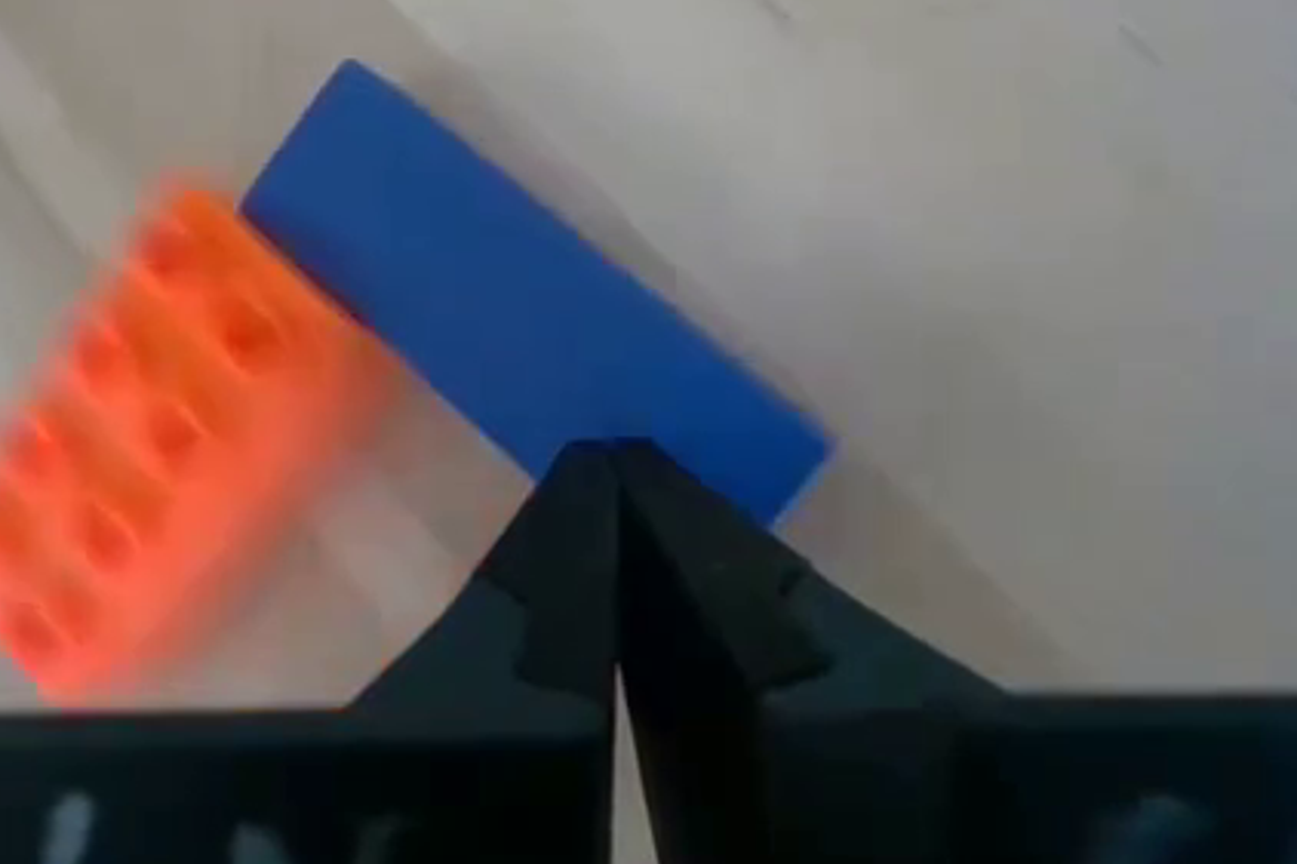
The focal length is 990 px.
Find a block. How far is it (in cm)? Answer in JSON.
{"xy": [109, 527], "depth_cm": 11.2}
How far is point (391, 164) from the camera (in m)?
0.108
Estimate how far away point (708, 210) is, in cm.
10.7
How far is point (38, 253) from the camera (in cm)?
13.3
